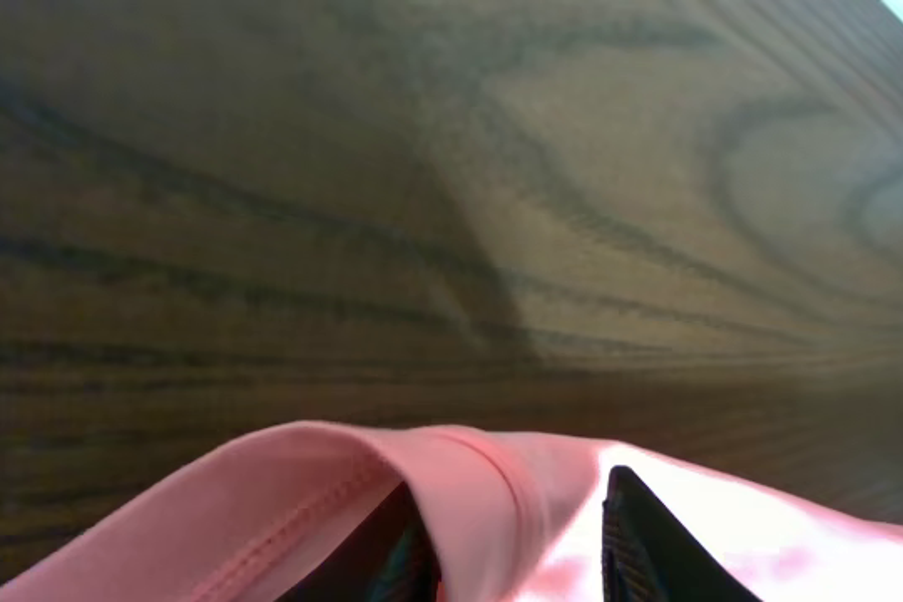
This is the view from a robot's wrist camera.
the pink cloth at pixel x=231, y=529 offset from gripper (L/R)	4.3cm left
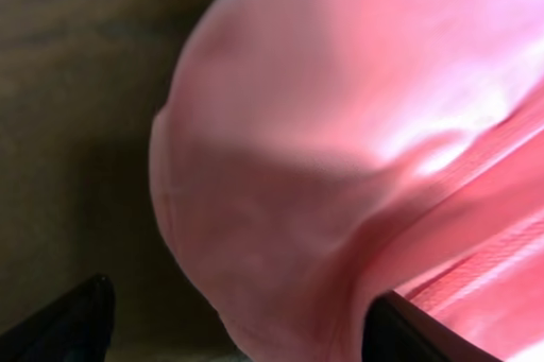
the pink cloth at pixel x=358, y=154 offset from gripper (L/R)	3.8cm right
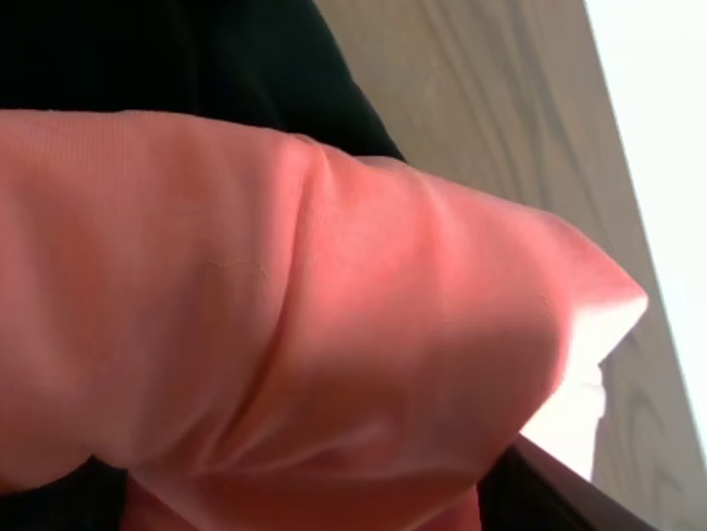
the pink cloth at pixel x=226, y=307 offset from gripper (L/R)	0.9cm left
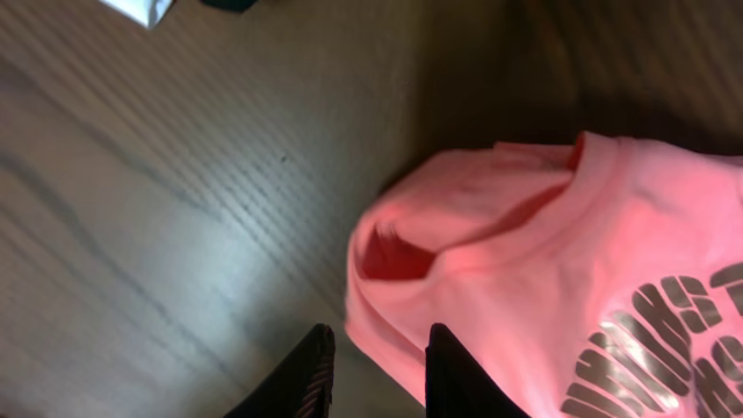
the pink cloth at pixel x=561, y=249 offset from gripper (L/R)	9.6cm right
